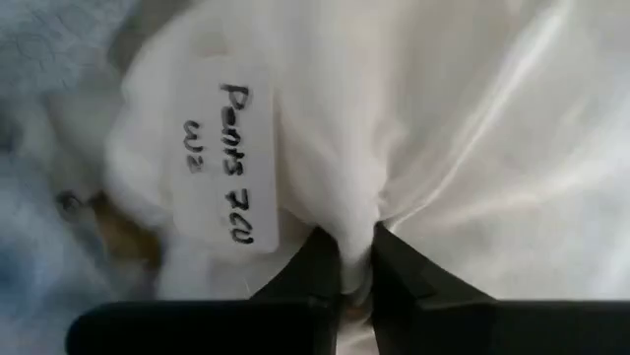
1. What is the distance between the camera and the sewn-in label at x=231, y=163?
Approximately 97 mm
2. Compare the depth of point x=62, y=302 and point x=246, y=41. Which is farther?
Point x=62, y=302
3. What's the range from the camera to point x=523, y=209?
Approximately 111 mm
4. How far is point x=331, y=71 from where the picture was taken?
Approximately 93 mm
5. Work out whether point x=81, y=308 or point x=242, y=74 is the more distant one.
Point x=81, y=308
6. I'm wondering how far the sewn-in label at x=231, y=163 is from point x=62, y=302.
Approximately 82 mm
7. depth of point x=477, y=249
Approximately 111 mm
